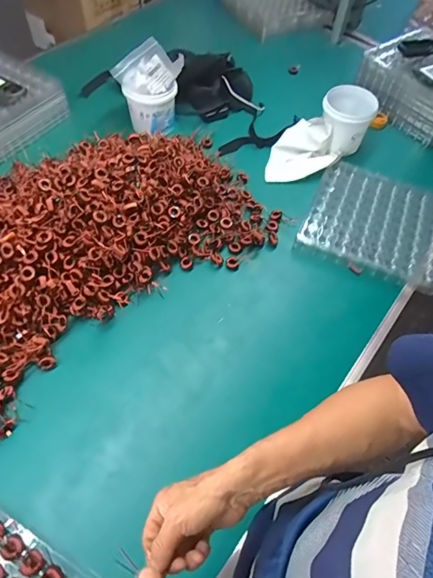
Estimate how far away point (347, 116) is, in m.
0.91
